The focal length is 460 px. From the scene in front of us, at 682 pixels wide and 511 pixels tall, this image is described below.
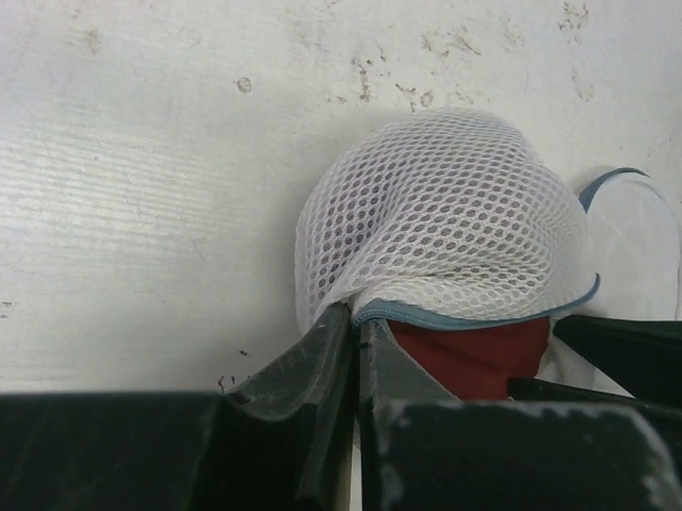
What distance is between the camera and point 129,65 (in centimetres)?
18.7

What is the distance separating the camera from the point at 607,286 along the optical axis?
29.1 centimetres

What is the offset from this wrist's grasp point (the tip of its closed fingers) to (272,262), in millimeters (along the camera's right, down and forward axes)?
(-35, -16, 59)

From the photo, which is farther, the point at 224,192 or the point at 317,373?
the point at 224,192

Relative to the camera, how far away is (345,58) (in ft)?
0.753

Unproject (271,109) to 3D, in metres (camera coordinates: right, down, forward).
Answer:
(-0.031, -0.066, 0.212)

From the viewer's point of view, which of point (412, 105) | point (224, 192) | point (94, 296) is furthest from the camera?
point (412, 105)

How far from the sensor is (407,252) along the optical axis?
0.477 feet

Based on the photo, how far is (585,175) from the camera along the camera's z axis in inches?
12.12

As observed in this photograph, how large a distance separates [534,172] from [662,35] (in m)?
0.316

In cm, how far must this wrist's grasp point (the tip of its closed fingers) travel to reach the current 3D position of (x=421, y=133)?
7.2

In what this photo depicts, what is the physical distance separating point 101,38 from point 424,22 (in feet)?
0.527

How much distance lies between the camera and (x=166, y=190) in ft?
0.625

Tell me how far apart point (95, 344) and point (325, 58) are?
16.1cm

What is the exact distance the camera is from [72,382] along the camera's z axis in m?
0.173

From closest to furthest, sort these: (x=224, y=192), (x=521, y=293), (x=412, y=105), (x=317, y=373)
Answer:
(x=317, y=373) → (x=521, y=293) → (x=224, y=192) → (x=412, y=105)

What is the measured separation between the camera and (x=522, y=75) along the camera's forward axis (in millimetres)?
285

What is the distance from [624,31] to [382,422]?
41.6 cm

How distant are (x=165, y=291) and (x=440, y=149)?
0.395ft

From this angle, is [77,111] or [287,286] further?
[287,286]

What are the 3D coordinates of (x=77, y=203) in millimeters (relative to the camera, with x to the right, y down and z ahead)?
(-97, -19, 177)

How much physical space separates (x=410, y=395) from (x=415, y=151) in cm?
10.9

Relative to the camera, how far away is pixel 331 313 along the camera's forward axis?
0.429 ft

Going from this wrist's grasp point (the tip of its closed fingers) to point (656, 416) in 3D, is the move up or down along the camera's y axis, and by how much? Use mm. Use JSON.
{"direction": "down", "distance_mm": 45}

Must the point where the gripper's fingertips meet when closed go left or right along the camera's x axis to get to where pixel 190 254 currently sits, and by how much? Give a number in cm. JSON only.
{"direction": "left", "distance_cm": 6.7}

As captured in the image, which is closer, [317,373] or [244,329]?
[317,373]

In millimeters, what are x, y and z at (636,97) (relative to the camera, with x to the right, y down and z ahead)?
(229, -123, 340)
